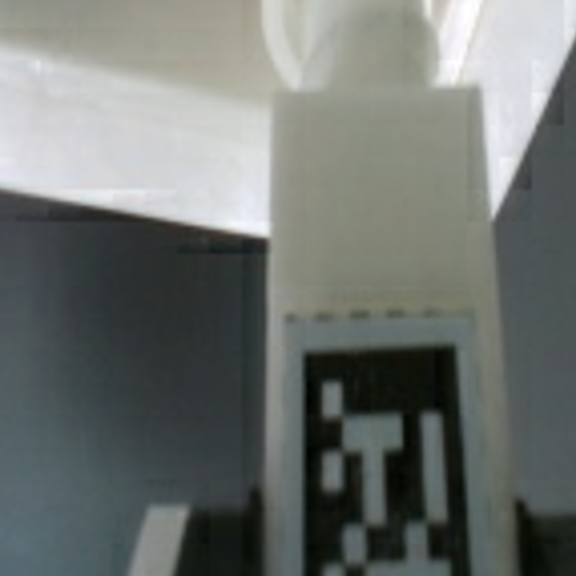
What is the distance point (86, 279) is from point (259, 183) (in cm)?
9.1

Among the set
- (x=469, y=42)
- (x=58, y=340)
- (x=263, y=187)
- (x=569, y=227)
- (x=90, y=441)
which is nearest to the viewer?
(x=469, y=42)

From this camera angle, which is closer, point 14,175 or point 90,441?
point 14,175

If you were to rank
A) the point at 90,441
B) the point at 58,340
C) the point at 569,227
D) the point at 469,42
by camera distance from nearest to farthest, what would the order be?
1. the point at 469,42
2. the point at 569,227
3. the point at 58,340
4. the point at 90,441

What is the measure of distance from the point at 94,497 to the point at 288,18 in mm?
209

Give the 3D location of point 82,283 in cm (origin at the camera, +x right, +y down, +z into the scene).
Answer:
(-6.7, -0.1, 21.6)

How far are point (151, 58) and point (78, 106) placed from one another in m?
0.016

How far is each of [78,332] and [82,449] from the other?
0.052 meters

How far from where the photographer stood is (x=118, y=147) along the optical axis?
141mm

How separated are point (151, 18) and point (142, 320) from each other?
0.099m

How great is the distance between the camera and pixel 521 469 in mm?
290

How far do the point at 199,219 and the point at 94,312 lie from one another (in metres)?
0.086

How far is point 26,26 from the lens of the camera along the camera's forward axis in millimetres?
130

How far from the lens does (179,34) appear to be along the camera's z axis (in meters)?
0.138

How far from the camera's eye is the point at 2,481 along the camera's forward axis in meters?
0.286

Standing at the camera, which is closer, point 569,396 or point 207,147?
point 207,147

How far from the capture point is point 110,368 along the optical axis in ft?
0.795

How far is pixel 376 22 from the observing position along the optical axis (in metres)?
0.088

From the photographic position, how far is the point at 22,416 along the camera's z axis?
0.848 ft

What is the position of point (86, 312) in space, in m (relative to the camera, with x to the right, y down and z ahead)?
(-0.068, 0.004, 0.224)

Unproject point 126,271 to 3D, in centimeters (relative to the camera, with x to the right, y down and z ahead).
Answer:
(-5.2, -0.3, 21.3)

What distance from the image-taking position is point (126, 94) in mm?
134

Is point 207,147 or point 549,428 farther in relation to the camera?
point 549,428
